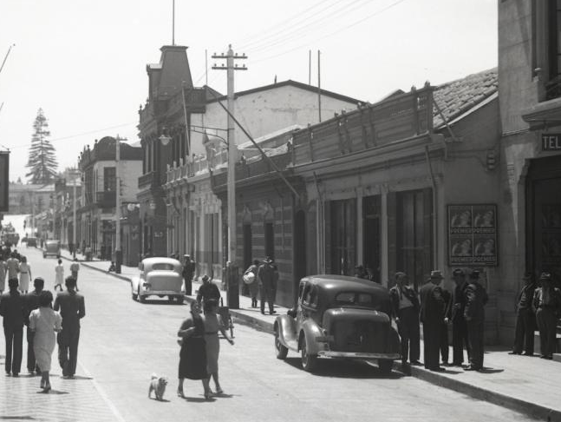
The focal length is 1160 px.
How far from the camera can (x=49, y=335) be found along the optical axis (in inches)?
697

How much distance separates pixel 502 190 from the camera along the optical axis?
24965mm

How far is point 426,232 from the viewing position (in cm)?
2743

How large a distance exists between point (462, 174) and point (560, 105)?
4.14 meters

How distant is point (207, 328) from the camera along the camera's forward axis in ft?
57.3

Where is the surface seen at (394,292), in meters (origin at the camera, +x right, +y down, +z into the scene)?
(2.26, 1.62, 23.45)

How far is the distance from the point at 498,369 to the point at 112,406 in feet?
25.2

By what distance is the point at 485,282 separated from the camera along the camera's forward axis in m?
25.1

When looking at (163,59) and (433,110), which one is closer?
(433,110)

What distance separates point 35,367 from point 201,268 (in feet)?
120

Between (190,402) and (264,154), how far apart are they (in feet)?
66.4

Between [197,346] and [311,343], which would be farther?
[311,343]

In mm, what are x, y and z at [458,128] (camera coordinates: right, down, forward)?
(3800, -1761, 25165)

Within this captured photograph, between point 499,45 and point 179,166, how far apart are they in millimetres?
38664

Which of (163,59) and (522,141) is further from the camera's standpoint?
(163,59)

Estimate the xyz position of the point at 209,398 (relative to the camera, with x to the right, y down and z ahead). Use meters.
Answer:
(-1.04, 2.73, 17.02)

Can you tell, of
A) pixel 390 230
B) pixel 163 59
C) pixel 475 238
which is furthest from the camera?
pixel 163 59

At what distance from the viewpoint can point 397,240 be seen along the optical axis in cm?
2964

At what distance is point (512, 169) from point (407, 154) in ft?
12.4

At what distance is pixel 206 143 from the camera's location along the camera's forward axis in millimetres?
52890

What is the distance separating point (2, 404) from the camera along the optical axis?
16.2 metres

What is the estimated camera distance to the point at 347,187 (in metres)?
33.2

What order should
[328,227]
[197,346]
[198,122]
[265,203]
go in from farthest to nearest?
[198,122] → [265,203] → [328,227] → [197,346]
